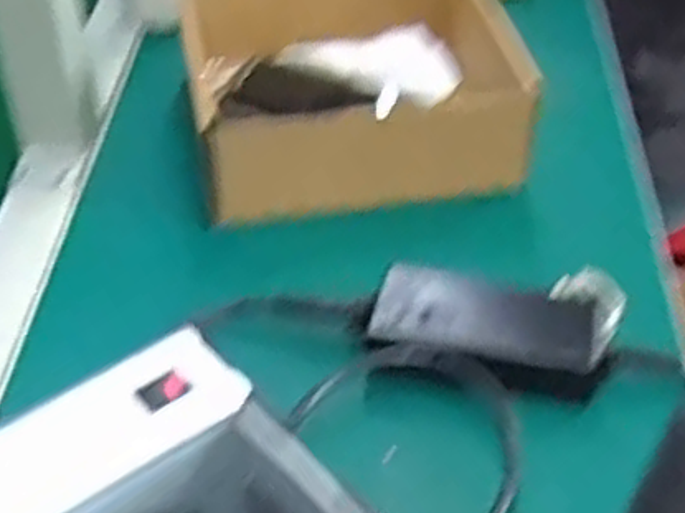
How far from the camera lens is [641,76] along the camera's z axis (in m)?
1.03

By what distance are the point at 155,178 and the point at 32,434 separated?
0.37m

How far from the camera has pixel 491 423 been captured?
53.2cm

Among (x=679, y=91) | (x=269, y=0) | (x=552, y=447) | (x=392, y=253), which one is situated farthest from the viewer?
(x=679, y=91)

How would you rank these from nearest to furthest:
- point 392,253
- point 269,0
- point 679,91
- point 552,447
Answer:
point 552,447, point 392,253, point 269,0, point 679,91

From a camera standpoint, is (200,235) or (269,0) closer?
(200,235)

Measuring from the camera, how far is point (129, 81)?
0.78 metres

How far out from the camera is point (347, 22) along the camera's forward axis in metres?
0.81

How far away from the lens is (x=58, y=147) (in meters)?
0.69

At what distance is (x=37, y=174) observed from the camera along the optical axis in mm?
684

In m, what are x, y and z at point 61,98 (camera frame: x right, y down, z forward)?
(-0.170, -0.097, 0.674)

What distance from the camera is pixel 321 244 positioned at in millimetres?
640

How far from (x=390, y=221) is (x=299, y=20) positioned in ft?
0.78

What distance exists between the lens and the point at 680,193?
1125mm

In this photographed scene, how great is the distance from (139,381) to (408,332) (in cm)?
21.7

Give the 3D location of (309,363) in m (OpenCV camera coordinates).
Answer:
(-0.017, 0.056, 0.567)

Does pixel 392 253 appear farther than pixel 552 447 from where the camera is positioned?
Yes

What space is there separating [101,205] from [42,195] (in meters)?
0.04

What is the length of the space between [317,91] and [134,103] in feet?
0.42

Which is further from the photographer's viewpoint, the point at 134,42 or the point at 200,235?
the point at 134,42

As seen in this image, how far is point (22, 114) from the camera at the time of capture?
0.68 m

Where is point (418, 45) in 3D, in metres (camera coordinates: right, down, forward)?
(0.055, -0.154, 0.789)
